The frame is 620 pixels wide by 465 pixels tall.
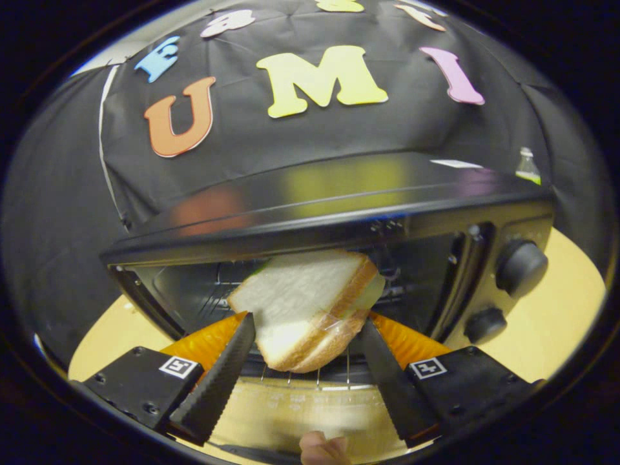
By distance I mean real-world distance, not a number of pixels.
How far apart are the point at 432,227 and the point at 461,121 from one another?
650mm

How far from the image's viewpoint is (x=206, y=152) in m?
0.54

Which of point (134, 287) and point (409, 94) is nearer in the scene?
point (134, 287)

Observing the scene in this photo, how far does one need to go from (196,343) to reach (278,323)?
57 millimetres

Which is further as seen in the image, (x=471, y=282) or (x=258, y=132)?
(x=258, y=132)

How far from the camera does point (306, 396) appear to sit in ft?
0.47

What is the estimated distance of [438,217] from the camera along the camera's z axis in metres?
0.07

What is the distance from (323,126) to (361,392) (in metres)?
0.61

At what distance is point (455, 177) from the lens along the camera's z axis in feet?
0.32

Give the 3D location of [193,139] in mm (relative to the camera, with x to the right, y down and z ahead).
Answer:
(-361, -338, 527)

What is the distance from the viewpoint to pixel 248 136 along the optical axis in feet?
1.70

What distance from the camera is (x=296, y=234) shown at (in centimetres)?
8.1

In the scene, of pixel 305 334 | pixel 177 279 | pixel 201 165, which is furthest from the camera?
pixel 201 165

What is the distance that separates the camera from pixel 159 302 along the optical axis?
0.496 feet

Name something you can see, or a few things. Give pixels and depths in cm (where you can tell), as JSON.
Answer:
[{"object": "black metal toaster oven", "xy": [343, 212], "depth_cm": 7.9}, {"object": "wire rack", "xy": [304, 374]}, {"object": "person", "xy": [320, 449]}, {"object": "light wooden table", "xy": [556, 310]}]

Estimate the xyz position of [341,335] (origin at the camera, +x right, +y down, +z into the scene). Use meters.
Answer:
(0.020, 0.074, 0.117)

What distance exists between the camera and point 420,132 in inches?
18.03

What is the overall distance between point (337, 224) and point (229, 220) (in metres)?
0.06
